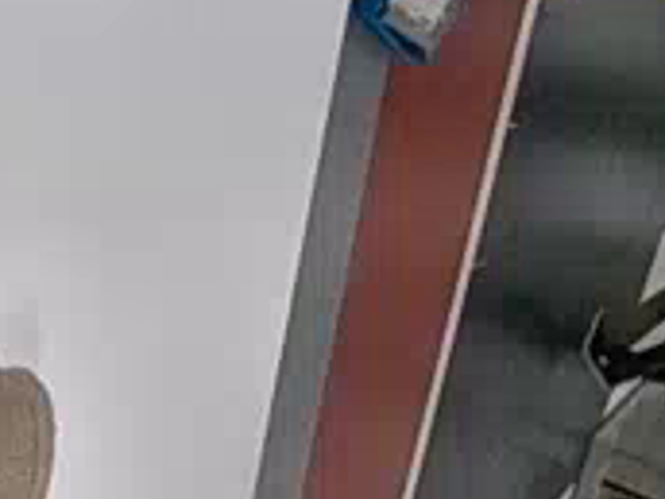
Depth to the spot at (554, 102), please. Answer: It's roughly 3.44 m from the lens.
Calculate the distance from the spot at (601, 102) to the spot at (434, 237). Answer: Around 1.61 m.
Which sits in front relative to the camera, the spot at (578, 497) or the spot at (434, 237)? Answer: the spot at (434, 237)
